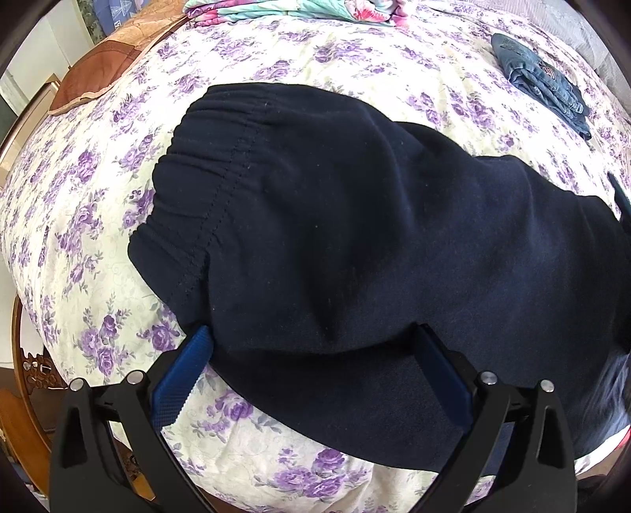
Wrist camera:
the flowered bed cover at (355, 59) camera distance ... 18.1cm.
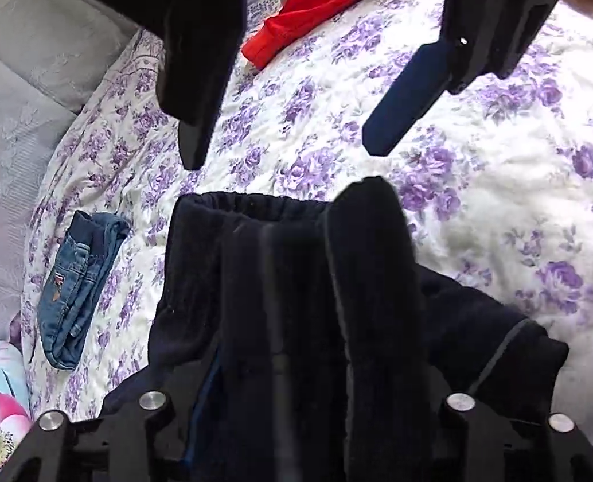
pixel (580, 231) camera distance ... 10.8cm.
